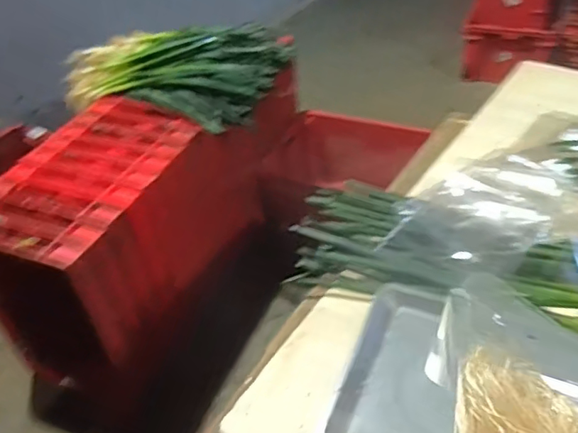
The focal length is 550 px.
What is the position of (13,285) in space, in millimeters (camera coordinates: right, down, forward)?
(-790, 198, 1575)

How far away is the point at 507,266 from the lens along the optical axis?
76.7 cm

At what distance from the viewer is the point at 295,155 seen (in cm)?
203.4

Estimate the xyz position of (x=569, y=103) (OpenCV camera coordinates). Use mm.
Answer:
(628, -252, 1233)

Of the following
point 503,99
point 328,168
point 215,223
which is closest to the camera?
point 503,99

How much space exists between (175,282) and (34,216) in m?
0.417

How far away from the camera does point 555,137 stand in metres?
1.134

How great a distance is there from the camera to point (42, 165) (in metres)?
1.456

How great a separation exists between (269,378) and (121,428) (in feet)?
3.146

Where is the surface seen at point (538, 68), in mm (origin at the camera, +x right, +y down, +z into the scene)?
(610, -362, 1343)

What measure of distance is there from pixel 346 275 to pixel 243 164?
837mm

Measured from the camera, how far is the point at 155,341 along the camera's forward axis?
61.37 inches

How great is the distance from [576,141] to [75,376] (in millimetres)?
1483

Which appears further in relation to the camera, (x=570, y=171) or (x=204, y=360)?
(x=204, y=360)

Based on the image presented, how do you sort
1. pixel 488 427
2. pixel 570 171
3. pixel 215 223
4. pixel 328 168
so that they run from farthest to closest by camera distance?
1. pixel 328 168
2. pixel 215 223
3. pixel 570 171
4. pixel 488 427

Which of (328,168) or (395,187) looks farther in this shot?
(328,168)

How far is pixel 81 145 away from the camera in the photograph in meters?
1.550

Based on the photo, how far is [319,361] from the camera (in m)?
0.794

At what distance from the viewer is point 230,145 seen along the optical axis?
1595mm

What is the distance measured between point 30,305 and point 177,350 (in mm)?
456

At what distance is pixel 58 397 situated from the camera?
5.311 feet

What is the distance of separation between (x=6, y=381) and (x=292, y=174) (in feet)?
3.812

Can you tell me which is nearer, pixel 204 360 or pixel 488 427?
pixel 488 427
